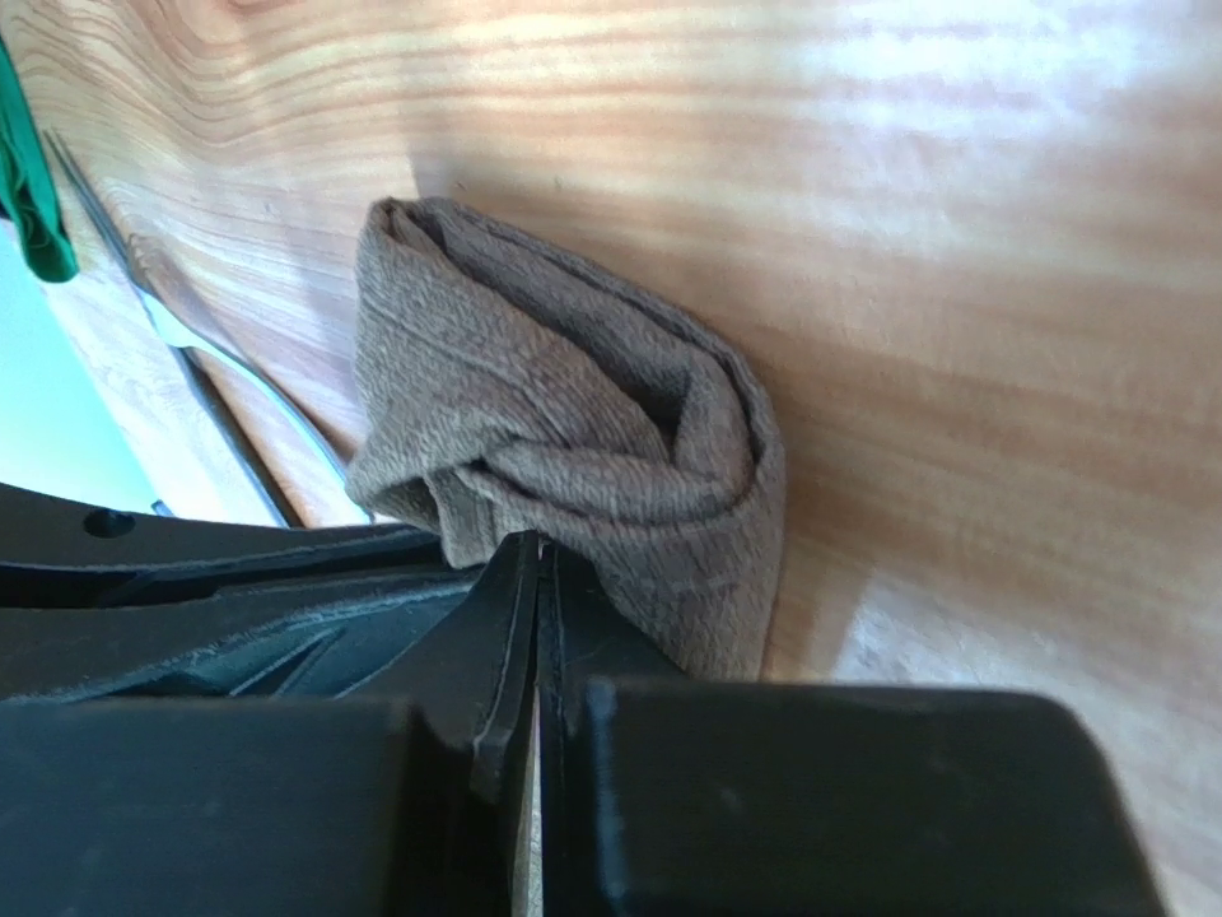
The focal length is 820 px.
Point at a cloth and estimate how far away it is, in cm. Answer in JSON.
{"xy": [574, 415], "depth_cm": 11.0}
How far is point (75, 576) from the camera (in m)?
0.156
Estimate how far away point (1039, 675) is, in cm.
9.3
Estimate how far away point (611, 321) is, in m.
0.112
